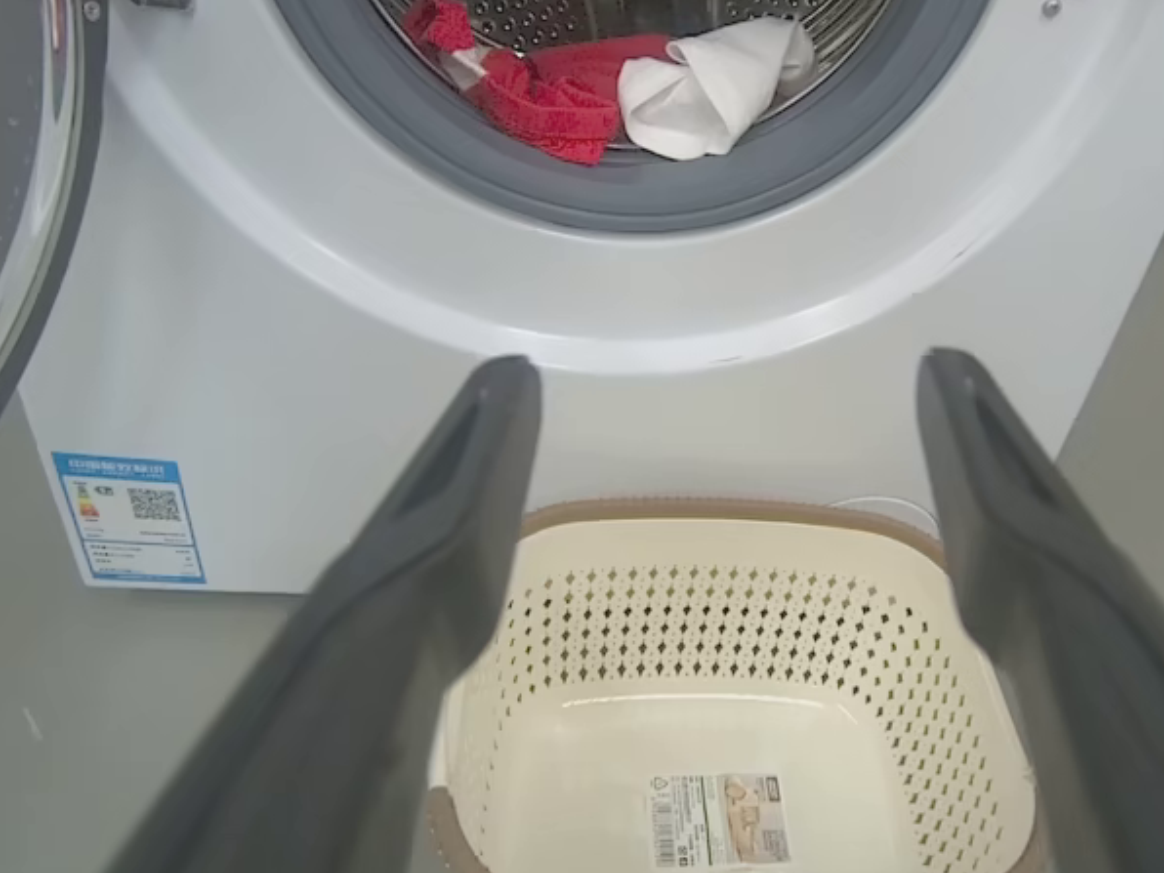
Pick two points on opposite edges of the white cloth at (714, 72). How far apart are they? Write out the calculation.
True size ≈ 6.5 cm
Endpoints: (704, 34), (734, 143)
Size in pixels = √((734 - 704)² + (143 - 34)²) = 113 px
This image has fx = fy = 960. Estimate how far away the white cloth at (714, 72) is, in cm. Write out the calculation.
Distance from the camera = focal length · true size / size in pixels = 960 · 6.5 / 113 = 55.2 cm
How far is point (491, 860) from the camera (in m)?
0.523
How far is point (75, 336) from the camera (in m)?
0.495
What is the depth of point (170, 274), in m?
0.480
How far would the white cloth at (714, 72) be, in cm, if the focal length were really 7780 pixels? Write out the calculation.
Distance from the camera = focal length · true size / size in pixels = 7780 · 6.5 / 113 = 447.5 cm
